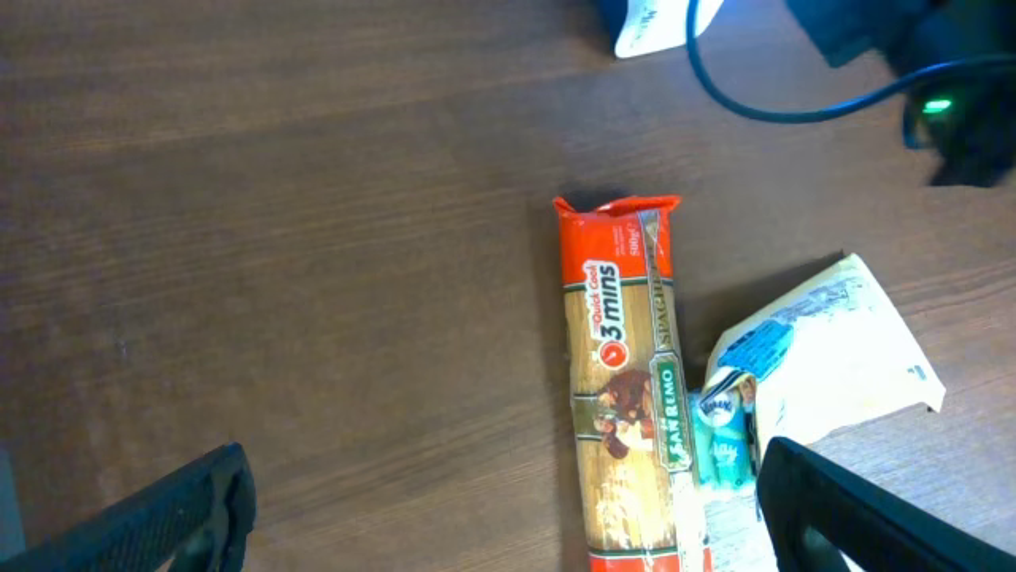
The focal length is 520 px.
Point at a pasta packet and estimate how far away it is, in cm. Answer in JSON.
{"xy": [629, 398], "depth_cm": 35.3}
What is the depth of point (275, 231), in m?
0.363
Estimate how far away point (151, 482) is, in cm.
32.5
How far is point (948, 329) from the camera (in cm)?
45.6
